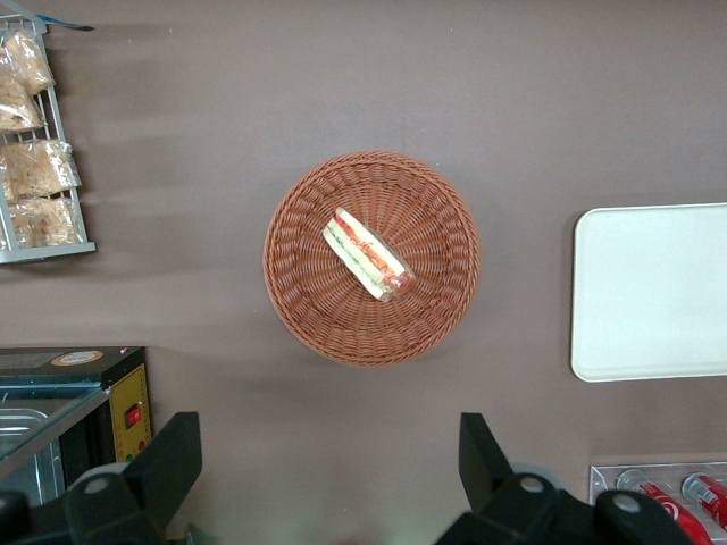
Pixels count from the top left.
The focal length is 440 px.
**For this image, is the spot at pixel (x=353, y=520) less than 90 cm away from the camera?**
yes

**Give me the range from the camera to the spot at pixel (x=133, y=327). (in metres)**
That's 0.632 m.

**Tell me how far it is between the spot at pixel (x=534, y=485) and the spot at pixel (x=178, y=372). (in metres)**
Estimated: 0.635 m.

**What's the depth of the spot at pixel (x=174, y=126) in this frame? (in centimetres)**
58.9 cm from the camera.

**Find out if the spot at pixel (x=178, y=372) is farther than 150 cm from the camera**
no

